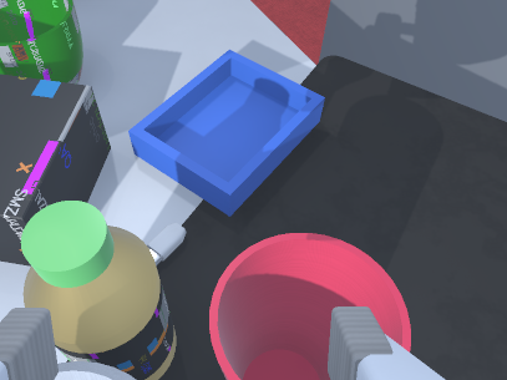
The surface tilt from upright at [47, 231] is 90°.
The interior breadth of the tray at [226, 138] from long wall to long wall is 3.0 inches.
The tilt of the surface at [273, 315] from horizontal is 84°.
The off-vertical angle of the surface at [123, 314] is 31°.
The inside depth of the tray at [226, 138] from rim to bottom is 0.7 inches.
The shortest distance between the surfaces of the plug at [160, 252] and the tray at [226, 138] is 1.2 inches.
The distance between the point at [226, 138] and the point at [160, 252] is 4.2 inches.
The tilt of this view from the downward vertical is 37°.
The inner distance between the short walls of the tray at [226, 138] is 4.0 inches.
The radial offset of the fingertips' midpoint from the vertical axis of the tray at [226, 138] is 8.4 inches.
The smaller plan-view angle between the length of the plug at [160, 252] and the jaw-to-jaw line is 51°.
